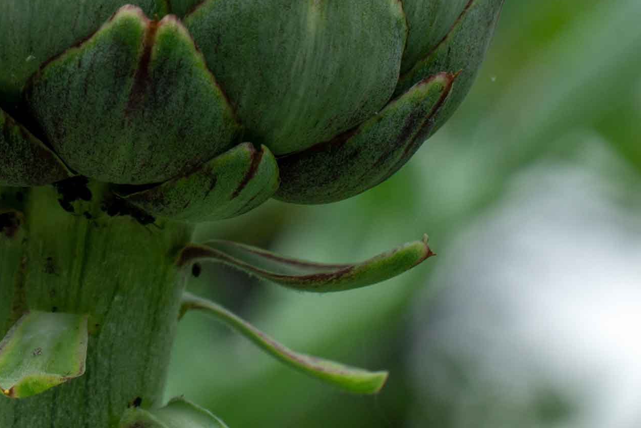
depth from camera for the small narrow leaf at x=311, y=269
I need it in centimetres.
29.4 cm.
